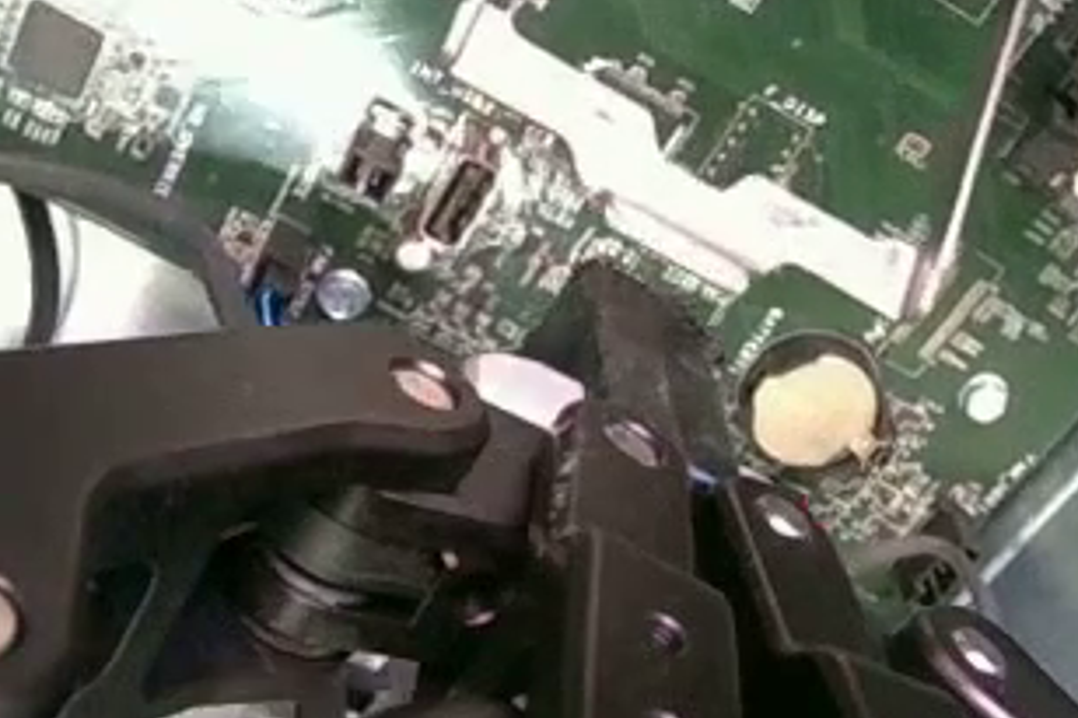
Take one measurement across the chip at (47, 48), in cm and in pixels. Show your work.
Physical size: about 1.1 cm
Opposite edges: (14, 35), (92, 68)
Size in pixels = sqrt((92 - 14)^2 + (68 - 35)^2) = 85 px
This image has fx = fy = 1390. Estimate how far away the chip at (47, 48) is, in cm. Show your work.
Depth = focal length * physical size / size in pixels = 1390 * 1.1 / 85 = 18.0 cm
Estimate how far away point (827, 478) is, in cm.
22.7
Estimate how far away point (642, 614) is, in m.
0.094
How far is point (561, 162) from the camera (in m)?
0.201
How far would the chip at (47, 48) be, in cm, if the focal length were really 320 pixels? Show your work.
Depth = focal length * physical size / size in pixels = 320 * 1.1 / 85 = 4.1 cm
